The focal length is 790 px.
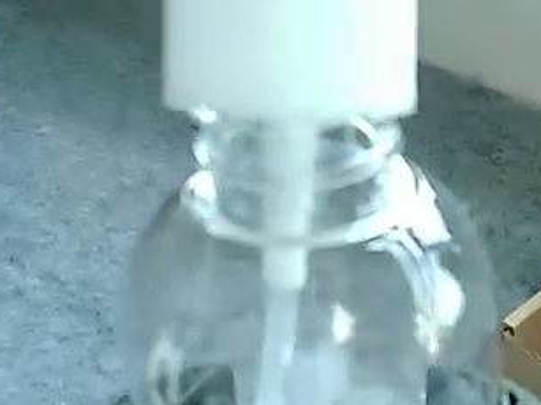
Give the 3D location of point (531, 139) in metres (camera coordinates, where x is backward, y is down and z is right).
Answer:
(-0.467, -0.038, 0.157)

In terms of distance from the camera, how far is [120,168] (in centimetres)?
44.5

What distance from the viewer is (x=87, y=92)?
0.505m

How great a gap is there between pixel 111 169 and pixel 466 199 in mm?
193

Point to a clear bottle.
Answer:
(307, 330)

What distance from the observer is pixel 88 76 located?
52.1 centimetres

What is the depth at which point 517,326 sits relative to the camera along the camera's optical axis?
0.962 ft

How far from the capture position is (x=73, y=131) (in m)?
0.471

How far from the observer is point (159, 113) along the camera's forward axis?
0.488 meters

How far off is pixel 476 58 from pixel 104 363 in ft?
1.019

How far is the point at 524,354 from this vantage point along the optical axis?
287 millimetres

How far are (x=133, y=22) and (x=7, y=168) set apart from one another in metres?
0.181

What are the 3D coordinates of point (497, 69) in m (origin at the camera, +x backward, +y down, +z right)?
(-0.503, -0.086, 0.147)

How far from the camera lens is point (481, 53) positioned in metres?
0.506
